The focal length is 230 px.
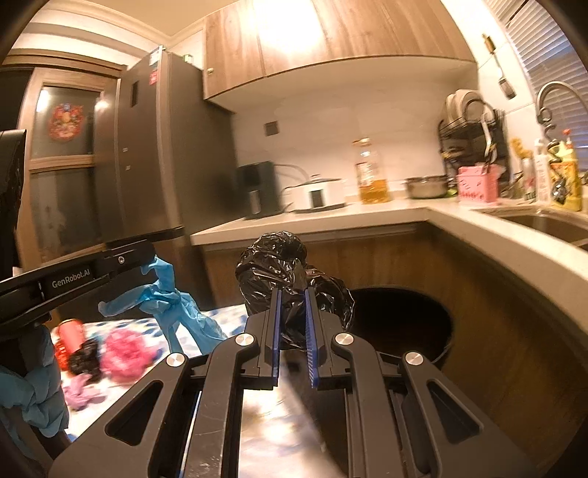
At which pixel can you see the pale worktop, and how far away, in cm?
[368,217], 75.1 cm

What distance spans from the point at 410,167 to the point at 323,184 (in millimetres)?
591

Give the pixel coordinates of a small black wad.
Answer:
(85,359)

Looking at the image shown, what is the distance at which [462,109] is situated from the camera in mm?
690

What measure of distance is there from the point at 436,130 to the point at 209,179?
53.36 inches

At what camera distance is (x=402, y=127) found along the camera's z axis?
110.9 centimetres

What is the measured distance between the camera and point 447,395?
4.5cm

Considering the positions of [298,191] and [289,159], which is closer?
[298,191]

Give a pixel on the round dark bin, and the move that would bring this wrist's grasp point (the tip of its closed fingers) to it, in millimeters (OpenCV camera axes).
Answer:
(404, 324), offset (194, 108, 213)

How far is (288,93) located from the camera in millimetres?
1160

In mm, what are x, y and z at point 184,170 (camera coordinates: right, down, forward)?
(-496, -324, 922)

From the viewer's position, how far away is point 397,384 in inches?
2.40

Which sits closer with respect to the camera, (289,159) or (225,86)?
(225,86)

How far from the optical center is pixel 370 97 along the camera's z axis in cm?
111.1

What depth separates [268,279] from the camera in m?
0.138

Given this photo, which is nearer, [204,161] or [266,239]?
[266,239]

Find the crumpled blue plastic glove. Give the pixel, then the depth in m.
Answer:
[173,302], 0.155 m

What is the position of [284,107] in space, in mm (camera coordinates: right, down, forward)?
(-50, -841, 1260)

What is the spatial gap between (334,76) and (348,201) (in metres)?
0.723

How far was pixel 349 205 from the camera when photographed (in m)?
1.057

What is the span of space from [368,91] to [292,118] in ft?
1.681

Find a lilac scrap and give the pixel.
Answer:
[79,395]

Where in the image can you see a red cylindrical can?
(70,336)
